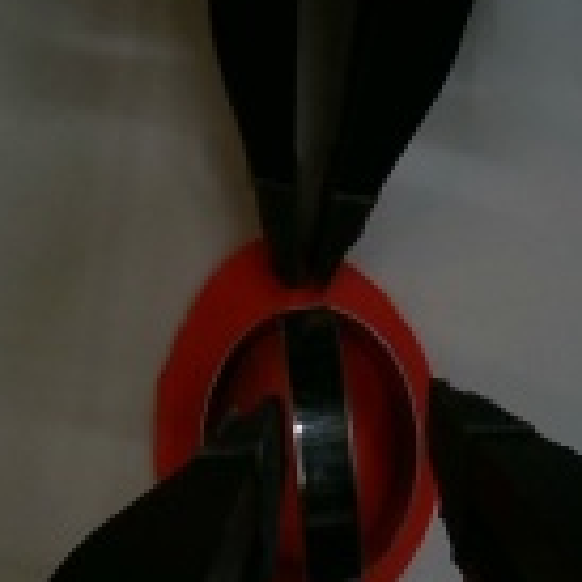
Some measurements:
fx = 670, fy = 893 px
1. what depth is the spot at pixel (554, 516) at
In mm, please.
Its depth is about 86 mm.
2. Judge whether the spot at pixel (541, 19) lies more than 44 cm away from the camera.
No.
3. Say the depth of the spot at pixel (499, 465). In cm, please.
Around 10.1 cm.
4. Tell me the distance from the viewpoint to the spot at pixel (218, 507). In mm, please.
About 96 mm.
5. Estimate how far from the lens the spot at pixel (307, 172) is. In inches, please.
8.7 in or so.
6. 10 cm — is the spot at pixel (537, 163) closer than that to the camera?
No.
